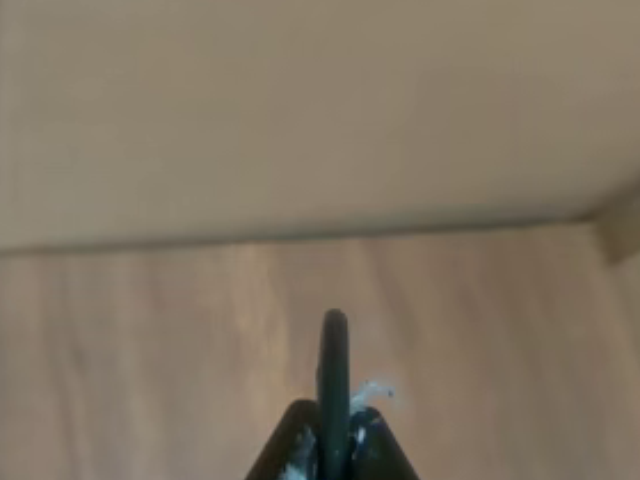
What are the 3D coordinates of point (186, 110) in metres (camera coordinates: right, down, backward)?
(-0.080, -0.078, -0.444)

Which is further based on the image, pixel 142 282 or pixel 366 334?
pixel 366 334

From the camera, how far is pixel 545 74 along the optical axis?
50.7 cm

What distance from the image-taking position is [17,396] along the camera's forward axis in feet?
1.75

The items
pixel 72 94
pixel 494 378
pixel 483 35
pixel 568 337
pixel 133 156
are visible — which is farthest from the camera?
pixel 568 337

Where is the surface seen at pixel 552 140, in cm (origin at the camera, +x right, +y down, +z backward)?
(19.7, -8.5, -62.0)

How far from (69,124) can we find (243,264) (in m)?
0.24

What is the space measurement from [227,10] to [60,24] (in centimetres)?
7.9

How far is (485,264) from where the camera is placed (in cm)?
74.3

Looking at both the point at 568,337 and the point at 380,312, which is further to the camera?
the point at 568,337

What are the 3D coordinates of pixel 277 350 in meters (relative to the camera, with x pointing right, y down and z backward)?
(-0.034, 0.090, -0.621)

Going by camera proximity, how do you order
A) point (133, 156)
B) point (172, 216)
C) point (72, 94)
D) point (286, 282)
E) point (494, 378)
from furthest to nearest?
point (494, 378) > point (286, 282) > point (172, 216) > point (133, 156) > point (72, 94)

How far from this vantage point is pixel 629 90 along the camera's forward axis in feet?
1.84

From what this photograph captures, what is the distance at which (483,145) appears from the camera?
0.59 m

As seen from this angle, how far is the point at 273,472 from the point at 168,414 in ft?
1.69

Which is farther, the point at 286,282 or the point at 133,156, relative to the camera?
the point at 286,282

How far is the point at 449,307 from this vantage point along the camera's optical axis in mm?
703

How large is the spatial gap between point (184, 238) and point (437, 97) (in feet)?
0.82

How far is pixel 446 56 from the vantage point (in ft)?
1.49

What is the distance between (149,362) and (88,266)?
9.0 centimetres

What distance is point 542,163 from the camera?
0.66 m

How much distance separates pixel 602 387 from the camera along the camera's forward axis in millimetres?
734

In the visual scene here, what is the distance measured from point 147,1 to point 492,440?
488mm
